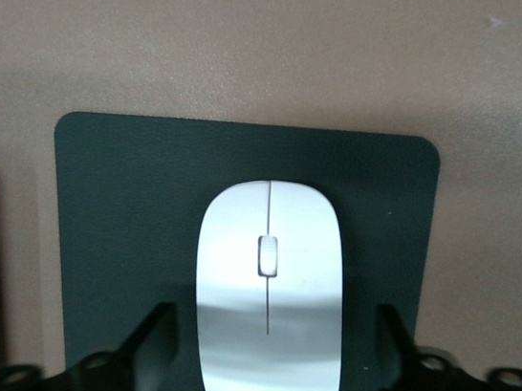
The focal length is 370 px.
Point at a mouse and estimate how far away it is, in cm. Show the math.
Position in the image: (270, 257)
Endpoints: (196, 296), (341, 296)
Size in pixels = 341 - 196 = 145 px
True size ~ 5.7 cm
Distance = focal length * true size / size in pixels = 370 * 5.7 / 145 = 14.5 cm
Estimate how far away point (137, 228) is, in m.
0.16
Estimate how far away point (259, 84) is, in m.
0.15
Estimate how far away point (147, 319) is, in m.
0.14
